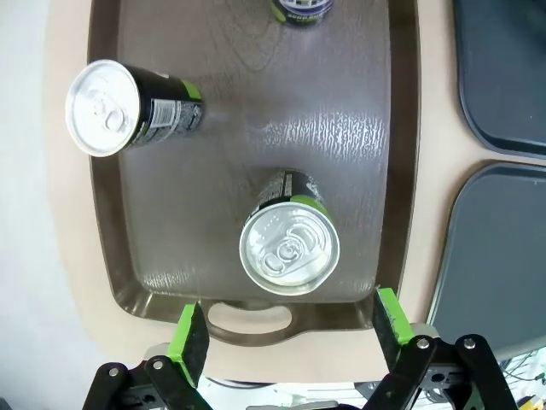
Operator: Ranking pixel (225,107) and pixel (347,318) by distance from the camera, which comes out farther?
A: pixel (347,318)
B: pixel (225,107)
Robot: A
Operator: Pixel (252,379) or pixel (197,60): which one is nearer the camera?
A: pixel (197,60)
B: pixel (252,379)
Robot: A
Operator: Given 17cm, is pixel (9,223) nearer the camera than that?
A: No
B: Yes
Robot: A
